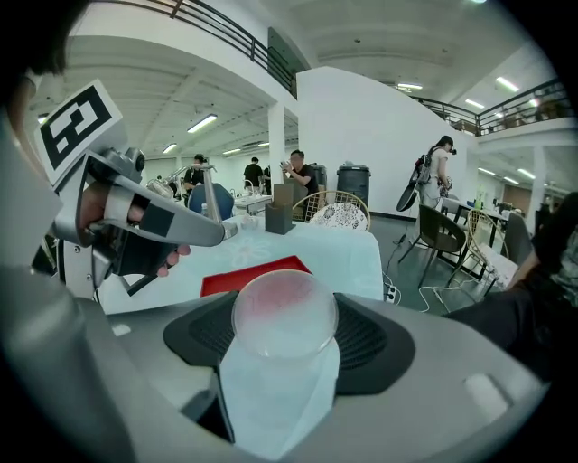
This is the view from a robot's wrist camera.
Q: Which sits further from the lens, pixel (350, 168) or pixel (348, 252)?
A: Pixel (350, 168) is the more distant one.
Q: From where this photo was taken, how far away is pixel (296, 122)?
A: 3.03 m or so.
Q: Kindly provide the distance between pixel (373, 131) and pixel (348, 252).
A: Approximately 3.04 m.
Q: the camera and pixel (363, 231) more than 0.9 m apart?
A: no
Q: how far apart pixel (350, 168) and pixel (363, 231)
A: I'd say 2.02 m.
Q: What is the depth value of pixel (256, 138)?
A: The depth is 4.13 m.
